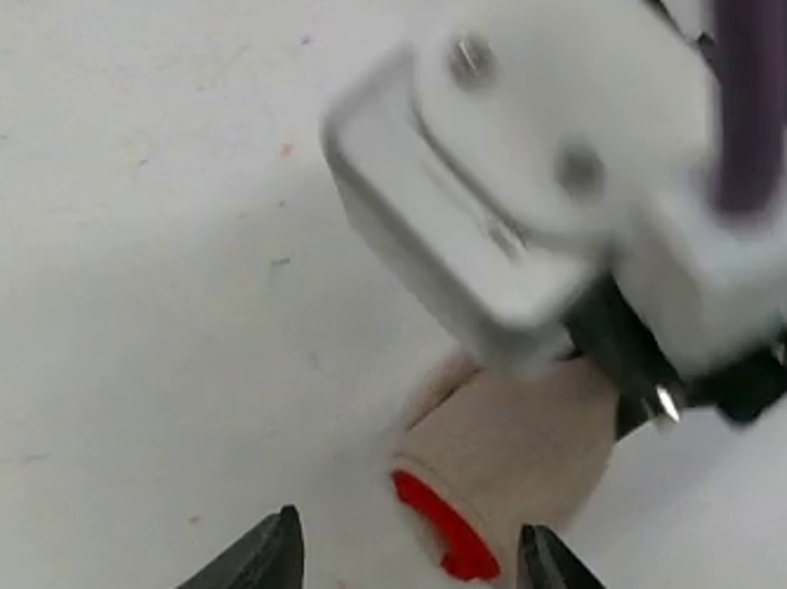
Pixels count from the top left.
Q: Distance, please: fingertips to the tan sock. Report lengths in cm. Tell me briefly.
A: The tan sock lies roughly 9.1 centimeters from the fingertips.
